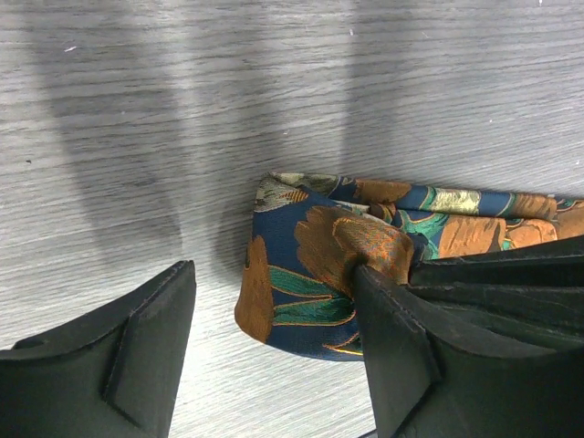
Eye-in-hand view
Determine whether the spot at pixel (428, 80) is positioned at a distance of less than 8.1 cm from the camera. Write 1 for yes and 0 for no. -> 0
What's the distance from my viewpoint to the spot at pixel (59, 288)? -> 14.1 cm
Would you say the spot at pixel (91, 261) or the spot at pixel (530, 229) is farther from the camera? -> The spot at pixel (530, 229)
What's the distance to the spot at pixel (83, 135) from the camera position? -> 12.0 cm
